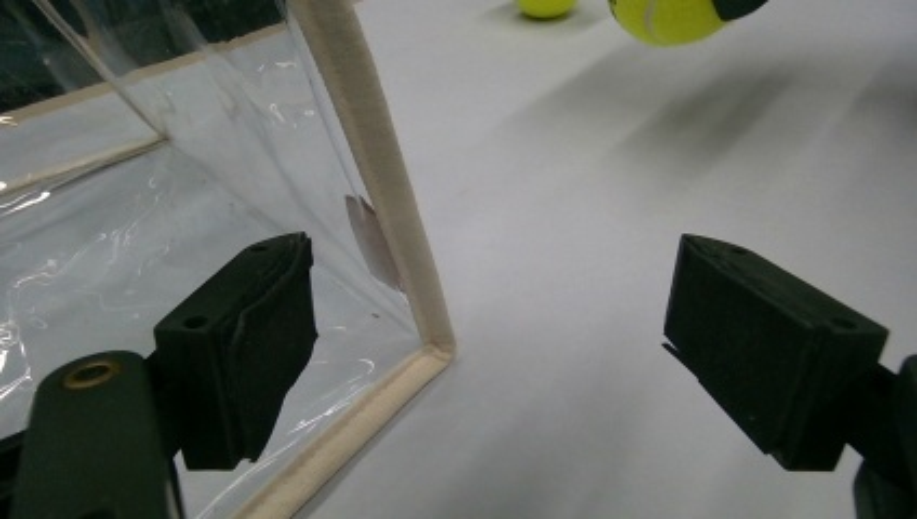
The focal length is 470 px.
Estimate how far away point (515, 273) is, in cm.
18.9
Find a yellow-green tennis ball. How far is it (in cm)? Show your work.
Position in the image: (667, 22)
Edges: (619, 22), (725, 22)
Apparent size = 725 - 619 = 106 px
True size ~ 4.5 cm
Distance = focal length * true size / apparent size = 470 * 4.5 / 106 = 20.0 cm
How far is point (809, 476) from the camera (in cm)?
12.7
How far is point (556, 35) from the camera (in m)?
0.371
